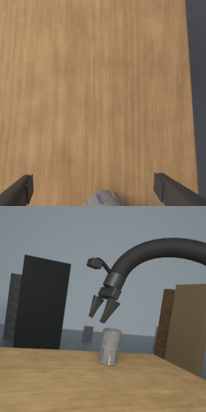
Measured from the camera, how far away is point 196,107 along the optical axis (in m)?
1.022

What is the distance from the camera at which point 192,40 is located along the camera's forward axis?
1.083m

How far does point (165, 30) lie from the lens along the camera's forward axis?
1.169 feet

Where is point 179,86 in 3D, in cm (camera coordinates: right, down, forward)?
(13.1, -2.8, 34.2)

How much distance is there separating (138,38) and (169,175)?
239 mm

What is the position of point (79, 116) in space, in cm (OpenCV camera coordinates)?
(-4.0, 2.3, 30.8)

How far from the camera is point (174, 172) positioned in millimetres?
317

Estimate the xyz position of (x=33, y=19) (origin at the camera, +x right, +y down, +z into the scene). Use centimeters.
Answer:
(-12.4, -14.9, 32.3)

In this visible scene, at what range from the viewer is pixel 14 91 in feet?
0.978

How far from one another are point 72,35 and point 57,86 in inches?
3.82

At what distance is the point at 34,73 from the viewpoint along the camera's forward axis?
30.7cm

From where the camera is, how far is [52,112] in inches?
11.89

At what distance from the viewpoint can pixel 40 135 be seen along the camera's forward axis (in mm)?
293

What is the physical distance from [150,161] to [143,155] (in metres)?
0.015

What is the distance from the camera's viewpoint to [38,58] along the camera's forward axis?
31.3cm
